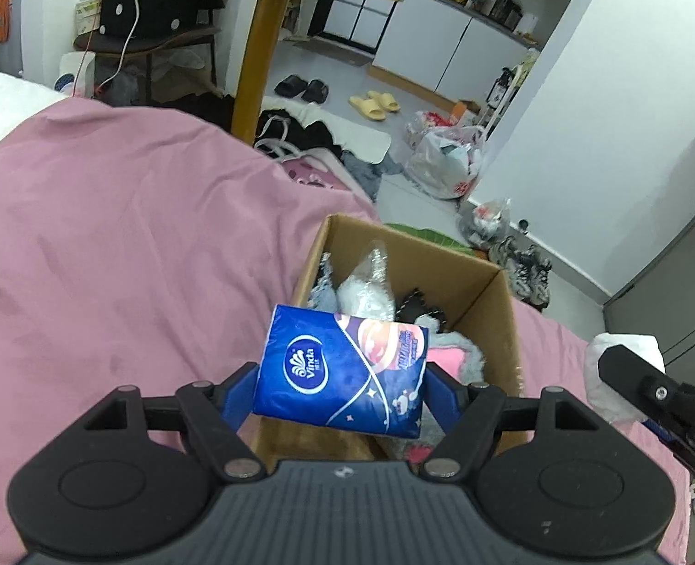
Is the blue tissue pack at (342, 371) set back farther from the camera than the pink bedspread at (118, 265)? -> no
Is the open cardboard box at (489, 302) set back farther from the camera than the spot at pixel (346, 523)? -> yes
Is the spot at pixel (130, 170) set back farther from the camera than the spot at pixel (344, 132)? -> no
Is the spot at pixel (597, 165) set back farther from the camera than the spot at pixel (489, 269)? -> yes
